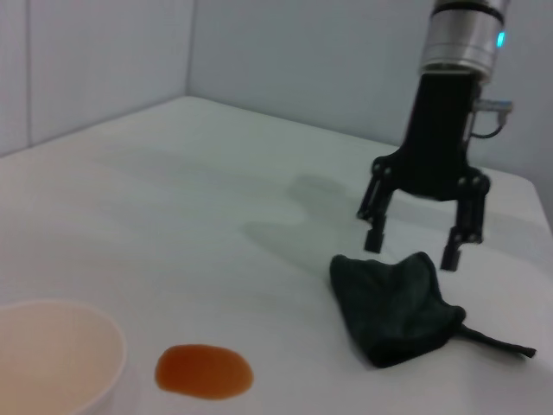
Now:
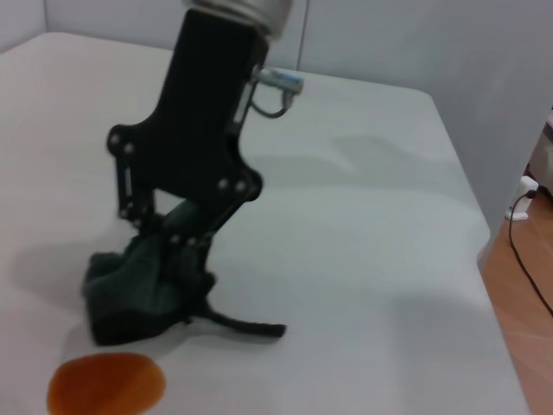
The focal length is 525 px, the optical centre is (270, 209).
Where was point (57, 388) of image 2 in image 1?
[165, 363]
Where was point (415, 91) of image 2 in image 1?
[517, 177]
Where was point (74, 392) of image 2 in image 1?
[178, 369]
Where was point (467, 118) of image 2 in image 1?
out of view
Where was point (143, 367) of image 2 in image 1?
[235, 362]
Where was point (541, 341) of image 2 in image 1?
out of view
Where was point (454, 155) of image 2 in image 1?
[552, 239]
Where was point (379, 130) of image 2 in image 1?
hidden
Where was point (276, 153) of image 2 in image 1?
hidden
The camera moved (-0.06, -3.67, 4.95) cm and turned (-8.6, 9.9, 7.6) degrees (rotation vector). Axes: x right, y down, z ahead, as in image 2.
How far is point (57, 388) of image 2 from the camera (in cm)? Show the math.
Same point in image 1: (165, 363)
Lens distortion: small
Corrected for the turn = (165, 363) rotated by (8.6, -9.9, -7.6) degrees = (89, 304)
Parallax in y = 304 - 388 = -84 px
Pixels from centre = 304 - 209 = 95 px
Depth = (focal length × move down - pixels from centre × move ahead) / parallax = (525 × (-3.67) - 95 × 4.95) / (-84) = (-1926.75 - 470.25) / (-84) = -2397 / (-84) = 28.5 cm
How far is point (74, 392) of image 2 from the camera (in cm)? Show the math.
Same point in image 1: (178, 369)
Lens distortion: small
Corrected for the turn = (178, 369) rotated by (8.6, -9.9, -7.6) degrees = (103, 308)
Parallax in y = 308 - 392 = -84 px
Pixels from centre = 308 - 209 = 99 px
Depth = (focal length × move down - pixels from centre × move ahead) / parallax = (525 × (-3.67) - 99 × 4.95) / (-84) = (-1926.75 - 490.05) / (-84) = -2416.8 / (-84) = 28.8 cm
